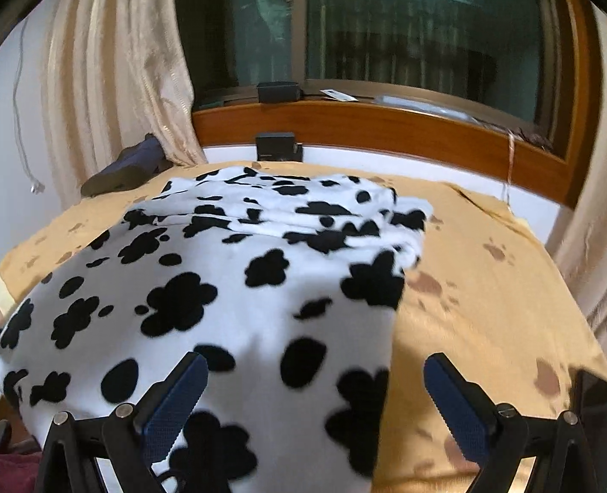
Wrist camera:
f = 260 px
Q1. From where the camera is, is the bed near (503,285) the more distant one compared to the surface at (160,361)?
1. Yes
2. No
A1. 1. Yes

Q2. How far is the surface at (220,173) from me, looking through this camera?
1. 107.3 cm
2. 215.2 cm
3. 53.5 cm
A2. 3. 53.5 cm

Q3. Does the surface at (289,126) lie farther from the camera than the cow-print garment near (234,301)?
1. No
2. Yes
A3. 2. Yes

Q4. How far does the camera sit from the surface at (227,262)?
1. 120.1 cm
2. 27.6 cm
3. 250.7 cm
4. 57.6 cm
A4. 2. 27.6 cm

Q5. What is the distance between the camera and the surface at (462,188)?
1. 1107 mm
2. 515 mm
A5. 2. 515 mm

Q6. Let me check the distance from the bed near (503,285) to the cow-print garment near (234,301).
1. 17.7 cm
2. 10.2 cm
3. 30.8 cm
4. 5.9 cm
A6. 3. 30.8 cm

